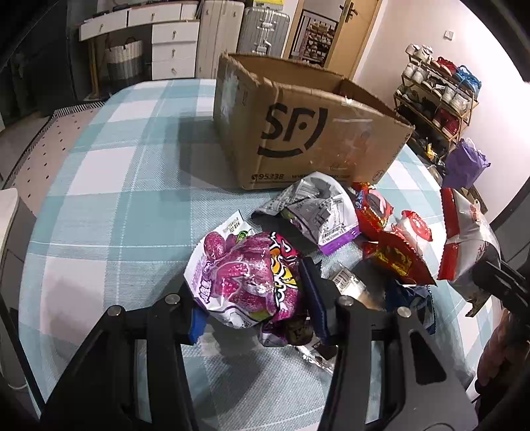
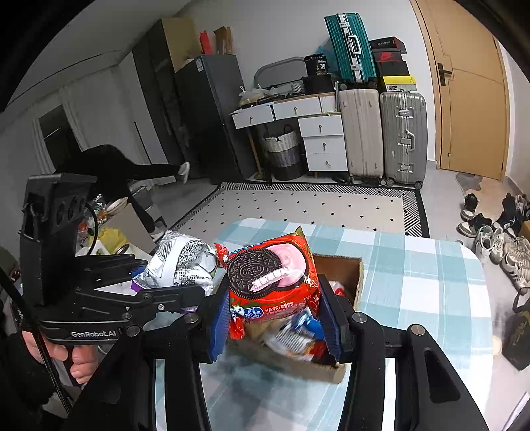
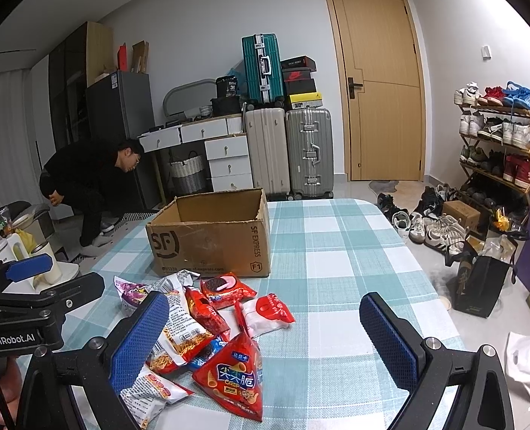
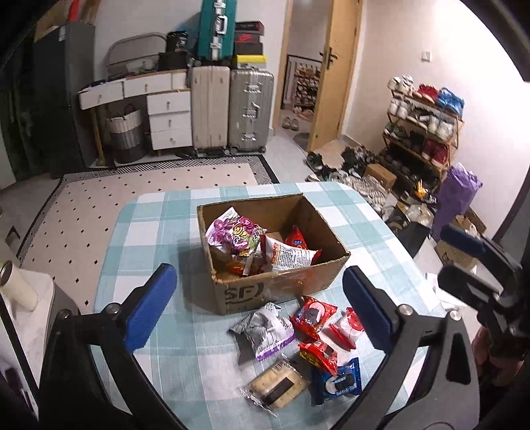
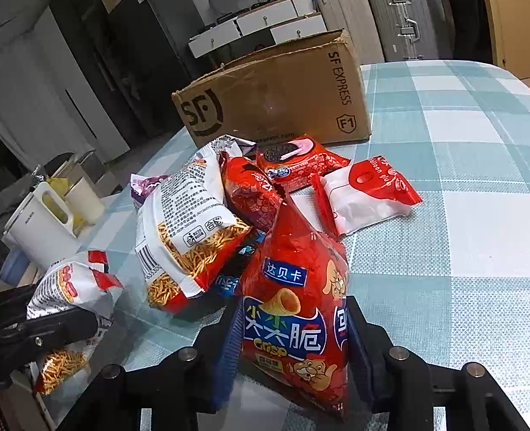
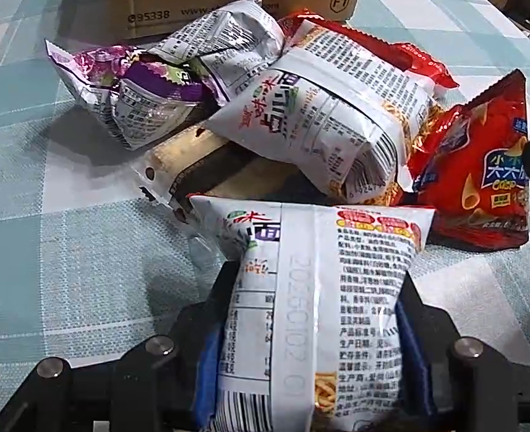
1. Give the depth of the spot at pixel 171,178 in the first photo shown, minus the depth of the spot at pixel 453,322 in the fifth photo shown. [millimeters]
117
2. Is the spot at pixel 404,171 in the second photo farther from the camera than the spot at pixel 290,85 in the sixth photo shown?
Yes
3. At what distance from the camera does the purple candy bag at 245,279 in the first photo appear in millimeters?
86
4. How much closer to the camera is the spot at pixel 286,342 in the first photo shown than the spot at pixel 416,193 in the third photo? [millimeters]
1950
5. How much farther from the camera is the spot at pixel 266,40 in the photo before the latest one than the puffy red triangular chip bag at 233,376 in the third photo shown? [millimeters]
1561
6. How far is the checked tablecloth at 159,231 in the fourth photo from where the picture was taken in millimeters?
477
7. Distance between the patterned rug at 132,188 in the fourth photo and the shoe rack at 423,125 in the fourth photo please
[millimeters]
2568
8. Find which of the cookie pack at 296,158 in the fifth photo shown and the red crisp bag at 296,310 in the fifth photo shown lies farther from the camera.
cookie pack
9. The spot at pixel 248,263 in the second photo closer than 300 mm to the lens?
Yes
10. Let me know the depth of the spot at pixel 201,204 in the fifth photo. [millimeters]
141
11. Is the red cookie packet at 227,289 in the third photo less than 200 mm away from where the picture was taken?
No
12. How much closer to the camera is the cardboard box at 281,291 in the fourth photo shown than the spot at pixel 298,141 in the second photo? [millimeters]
1570
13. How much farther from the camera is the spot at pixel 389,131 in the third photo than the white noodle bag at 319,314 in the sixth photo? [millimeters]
2189
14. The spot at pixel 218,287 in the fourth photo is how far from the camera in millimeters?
270
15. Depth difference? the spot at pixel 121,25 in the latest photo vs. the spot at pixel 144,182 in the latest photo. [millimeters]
54
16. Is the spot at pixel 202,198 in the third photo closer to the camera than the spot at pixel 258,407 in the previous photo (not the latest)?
No
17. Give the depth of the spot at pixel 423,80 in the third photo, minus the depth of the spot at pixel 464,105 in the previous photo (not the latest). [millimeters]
1687
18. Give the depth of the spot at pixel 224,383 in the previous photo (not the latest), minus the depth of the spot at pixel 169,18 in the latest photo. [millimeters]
-214
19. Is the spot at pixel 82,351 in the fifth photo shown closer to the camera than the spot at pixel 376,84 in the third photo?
Yes
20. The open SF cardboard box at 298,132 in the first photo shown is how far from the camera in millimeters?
174
